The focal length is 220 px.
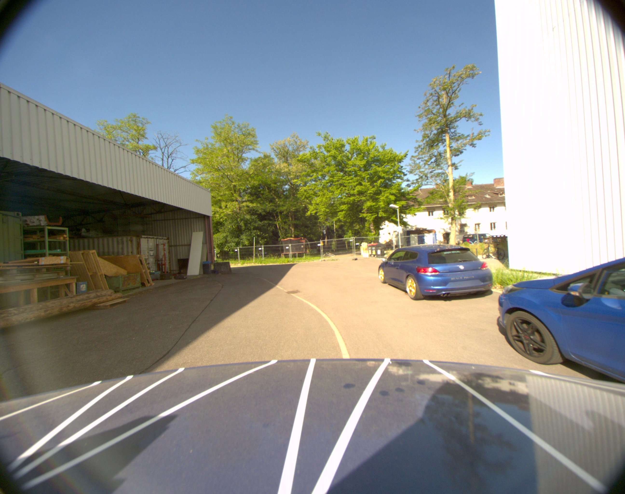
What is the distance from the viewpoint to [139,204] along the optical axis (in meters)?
15.1

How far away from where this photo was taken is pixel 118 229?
45.4 feet

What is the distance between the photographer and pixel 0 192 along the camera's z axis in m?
10.3

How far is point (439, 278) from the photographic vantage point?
4.93 metres

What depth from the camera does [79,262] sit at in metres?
7.46

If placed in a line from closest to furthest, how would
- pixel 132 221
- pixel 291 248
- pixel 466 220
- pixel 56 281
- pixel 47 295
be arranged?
pixel 56 281
pixel 47 295
pixel 132 221
pixel 291 248
pixel 466 220

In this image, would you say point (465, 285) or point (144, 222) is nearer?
point (465, 285)

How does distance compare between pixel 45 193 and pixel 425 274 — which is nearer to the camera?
pixel 425 274

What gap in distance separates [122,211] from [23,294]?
38.2 feet

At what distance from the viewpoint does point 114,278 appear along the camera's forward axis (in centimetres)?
845

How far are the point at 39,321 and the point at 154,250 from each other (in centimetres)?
968

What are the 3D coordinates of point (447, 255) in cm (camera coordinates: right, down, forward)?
(313, 13, 514)

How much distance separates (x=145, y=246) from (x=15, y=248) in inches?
248

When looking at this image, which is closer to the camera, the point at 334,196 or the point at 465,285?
the point at 465,285

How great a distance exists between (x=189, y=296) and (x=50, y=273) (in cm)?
350

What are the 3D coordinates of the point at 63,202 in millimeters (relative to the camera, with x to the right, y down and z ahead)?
(-13985, -2595, 12246)

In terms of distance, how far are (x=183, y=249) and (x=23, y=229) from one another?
812 cm

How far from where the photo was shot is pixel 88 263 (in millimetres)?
7746

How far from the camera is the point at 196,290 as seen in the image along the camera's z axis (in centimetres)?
949

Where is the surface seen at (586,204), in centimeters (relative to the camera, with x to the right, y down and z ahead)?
(710, -117, 572)

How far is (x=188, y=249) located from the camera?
1510cm

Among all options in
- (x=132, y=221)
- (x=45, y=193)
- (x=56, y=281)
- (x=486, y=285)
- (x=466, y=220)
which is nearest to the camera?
(x=486, y=285)

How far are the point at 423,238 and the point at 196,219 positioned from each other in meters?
26.9
